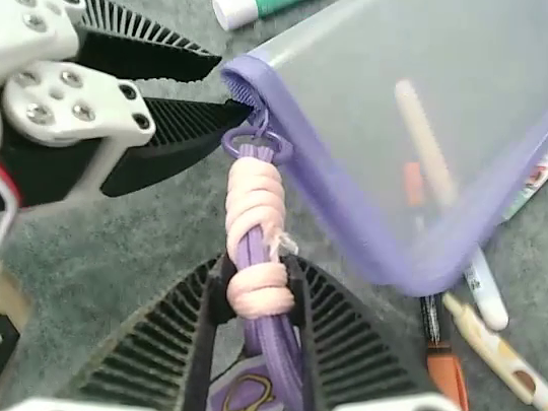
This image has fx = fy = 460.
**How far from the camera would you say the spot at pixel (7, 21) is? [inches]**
~4.3in

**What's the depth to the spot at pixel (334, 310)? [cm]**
~10.5cm

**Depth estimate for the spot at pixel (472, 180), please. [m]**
~0.228m

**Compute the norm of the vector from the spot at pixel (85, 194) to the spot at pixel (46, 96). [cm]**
~3.7cm

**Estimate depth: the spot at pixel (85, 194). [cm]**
~14.3cm

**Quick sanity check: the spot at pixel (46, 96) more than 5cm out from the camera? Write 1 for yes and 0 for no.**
1

